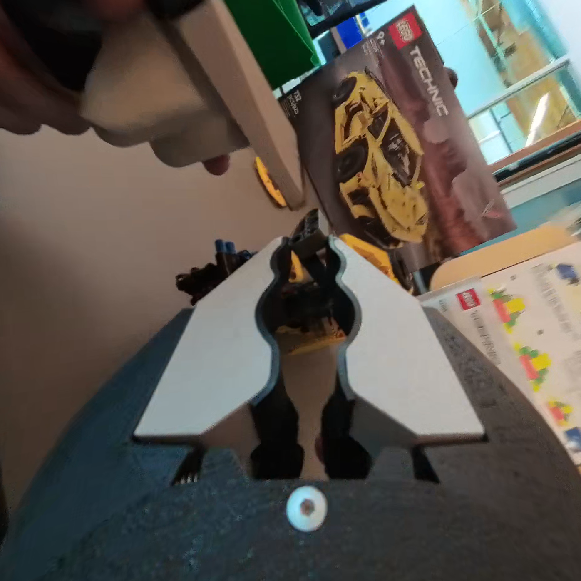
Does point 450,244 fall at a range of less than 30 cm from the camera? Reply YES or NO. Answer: NO.
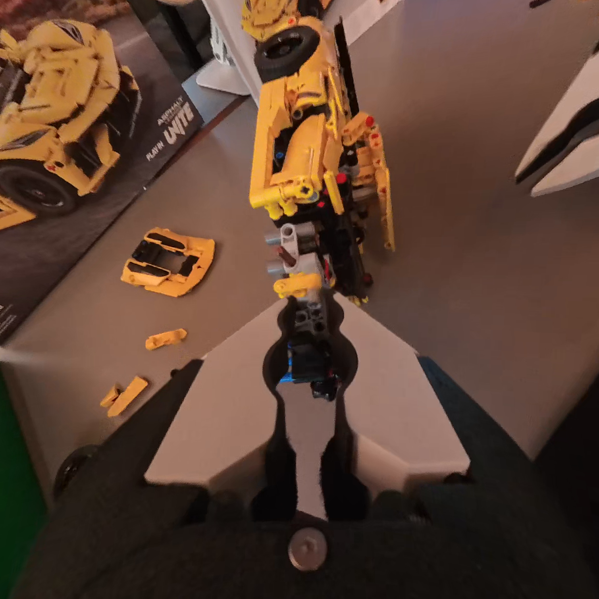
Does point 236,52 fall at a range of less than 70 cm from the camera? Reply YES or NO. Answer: YES.
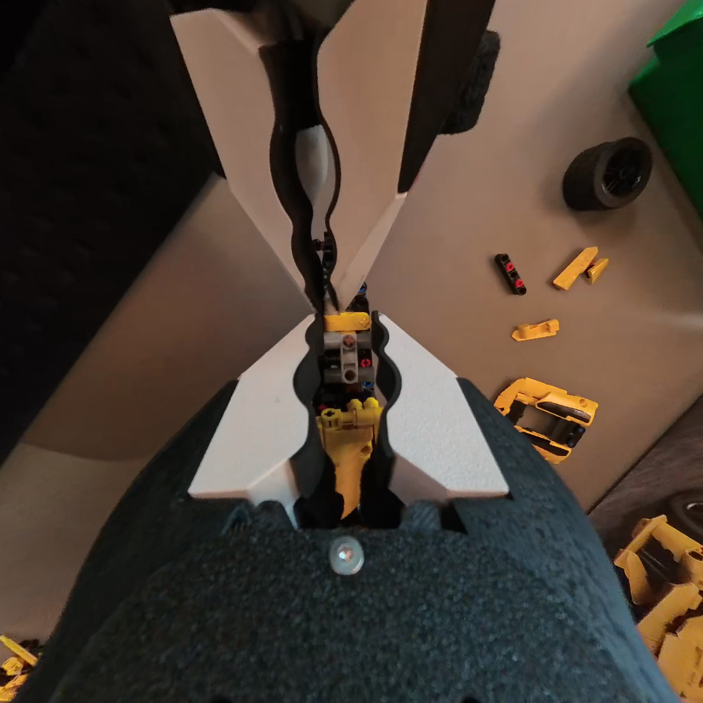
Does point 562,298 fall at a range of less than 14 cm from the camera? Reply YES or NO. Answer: NO.
